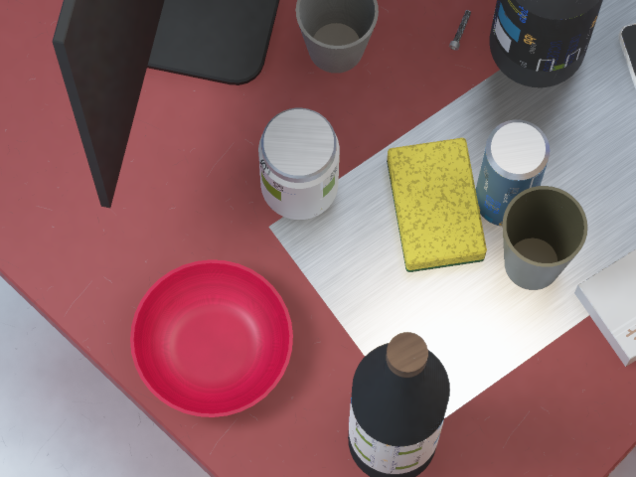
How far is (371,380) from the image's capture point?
1.632m

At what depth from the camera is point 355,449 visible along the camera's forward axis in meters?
1.789

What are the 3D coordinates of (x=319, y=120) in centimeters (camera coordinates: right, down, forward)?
(0.1, -9.9, 180.8)

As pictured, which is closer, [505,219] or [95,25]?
[95,25]

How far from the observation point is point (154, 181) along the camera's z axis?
1909 millimetres

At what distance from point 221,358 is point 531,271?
0.277 m

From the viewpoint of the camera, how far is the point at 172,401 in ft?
5.971

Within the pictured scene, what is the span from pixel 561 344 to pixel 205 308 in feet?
1.018

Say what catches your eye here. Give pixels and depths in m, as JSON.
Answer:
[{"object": "sponge", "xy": [436, 205], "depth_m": 1.874}]

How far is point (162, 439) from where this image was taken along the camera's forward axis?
2.481 meters

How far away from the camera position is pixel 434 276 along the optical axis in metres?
1.884

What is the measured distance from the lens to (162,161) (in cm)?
191.5

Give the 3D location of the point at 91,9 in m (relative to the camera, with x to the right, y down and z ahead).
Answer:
(-0.158, -0.160, 1.504)

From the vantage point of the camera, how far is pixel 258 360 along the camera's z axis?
1.854m

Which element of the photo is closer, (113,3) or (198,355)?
(113,3)

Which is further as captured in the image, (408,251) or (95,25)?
(408,251)

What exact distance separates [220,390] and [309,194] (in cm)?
18.5

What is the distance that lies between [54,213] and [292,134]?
0.241 m
